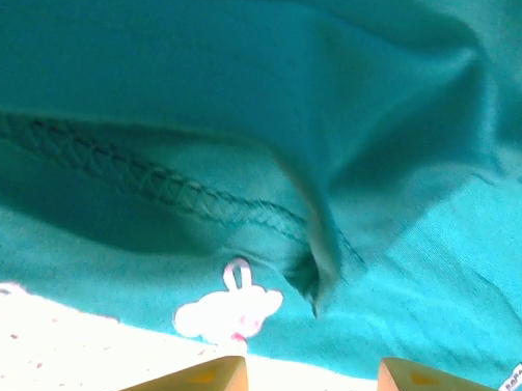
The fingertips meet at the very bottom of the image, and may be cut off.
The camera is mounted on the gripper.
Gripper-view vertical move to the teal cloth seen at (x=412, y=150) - Up.
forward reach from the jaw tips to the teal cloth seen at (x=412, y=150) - 47 millimetres.
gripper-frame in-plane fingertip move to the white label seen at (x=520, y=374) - Right: 139 millimetres, down: 136 millimetres.
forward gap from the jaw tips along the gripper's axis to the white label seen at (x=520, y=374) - 130 millimetres.
